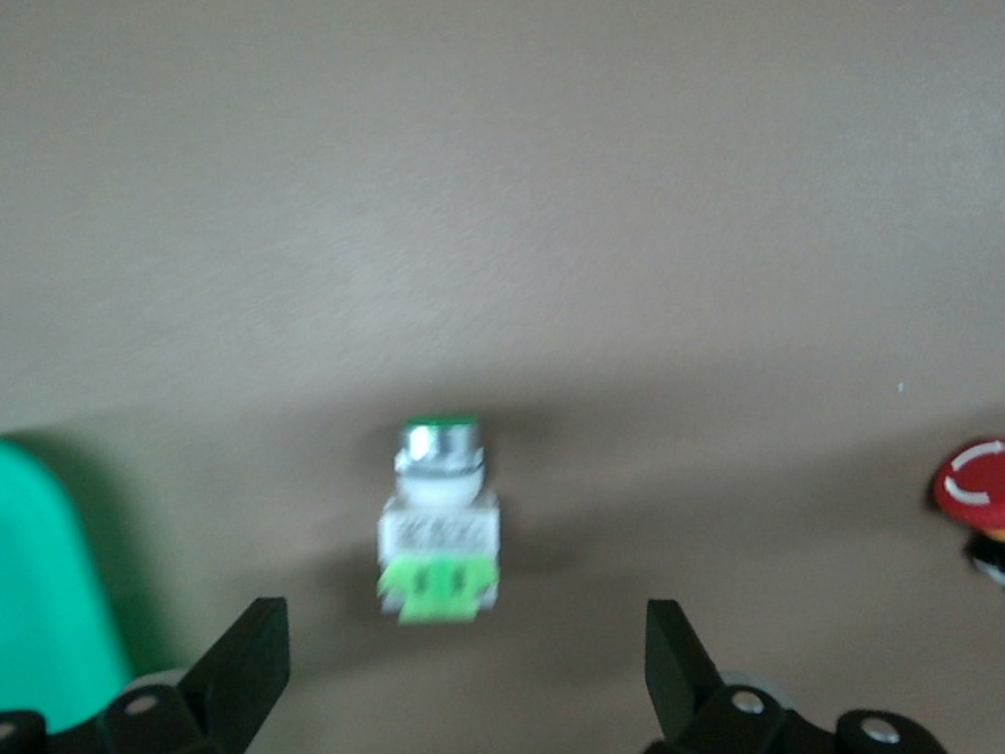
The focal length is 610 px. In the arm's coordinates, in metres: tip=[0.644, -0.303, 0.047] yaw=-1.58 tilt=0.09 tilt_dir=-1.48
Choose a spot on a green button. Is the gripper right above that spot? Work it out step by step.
Green button: pixel (440, 538)
Going straight down, the gripper lands at: (467, 583)
Gap right in the image ~ -0.008 m
Gap up in the image ~ 0.014 m
Image right, in the arm's axes = (cos(yaw), sin(yaw)) = (cos(-1.58), sin(-1.58)) = (-0.009, -1.000)
Image up, in the arm's axes = (-sin(yaw), cos(yaw)) = (1.000, -0.009)
Move = gap right * image right + gap up * image up = -0.008 * (-0.009, -1.000) + 0.014 * (1.000, -0.009) = (0.014, 0.008) m
New position = tip + move = (0.644, -0.303) + (0.014, 0.008) = (0.658, -0.295) m
Distance to move = sqrt(0.014**2 + 0.008**2) = 0.016 m
Lined up (within 0.02 m)? 0.016 < 0.02, so yes
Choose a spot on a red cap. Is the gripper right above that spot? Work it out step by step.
Red cap: pixel (974, 484)
Going straight down, the gripper lands at: (467, 583)
Gap right in the image ~ 0.178 m
Gap up in the image ~ 0.020 m
Image right, in the arm's axes = (cos(yaw), sin(yaw)) = (cos(-1.58), sin(-1.58)) = (-0.009, -1.000)
Image up, in the arm's axes = (-sin(yaw), cos(yaw)) = (1.000, -0.009)
Move = gap right * image right + gap up * image up = 0.178 * (-0.009, -1.000) + 0.020 * (1.000, -0.009) = (0.018, -0.178) m
New position = tip + move = (0.644, -0.303) + (0.018, -0.178) = (0.662, -0.481) m
Distance to move = sqrt(0.018**2 + (-0.178)**2) = 0.179 m
Lined up (within 0.02 m)? 0.179 >= 0.02, so no
